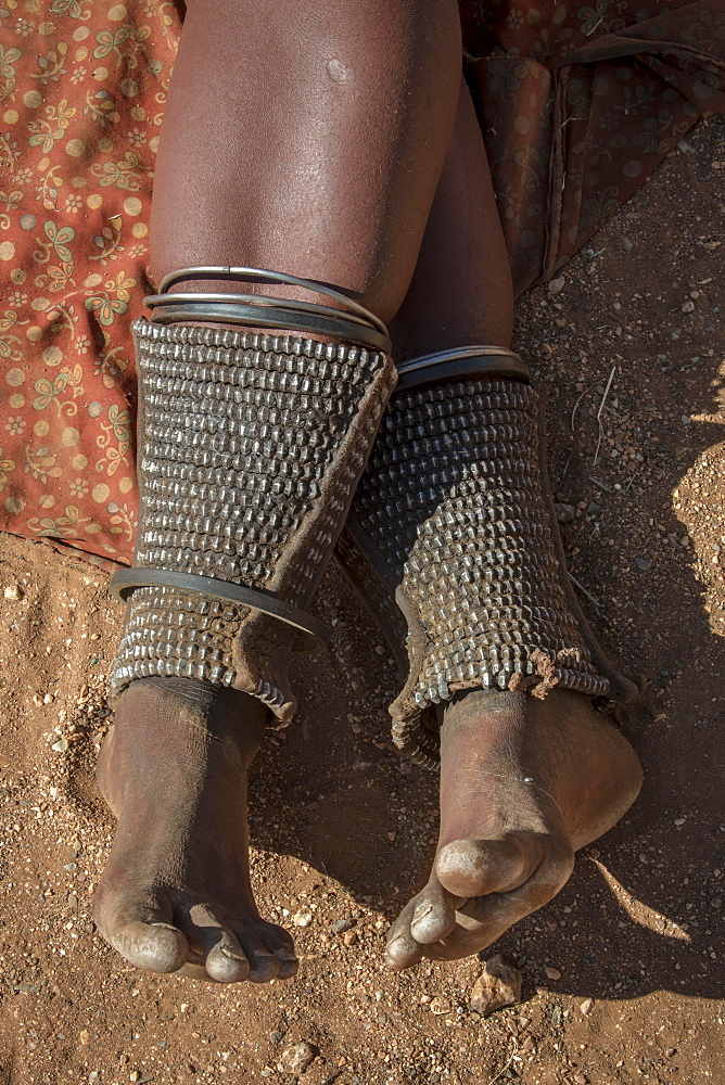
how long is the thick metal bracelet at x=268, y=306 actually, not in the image 113 mm
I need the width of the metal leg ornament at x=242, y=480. 102 mm
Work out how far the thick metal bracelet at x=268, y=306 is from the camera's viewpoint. 610 mm
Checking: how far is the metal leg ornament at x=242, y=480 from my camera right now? 613 mm
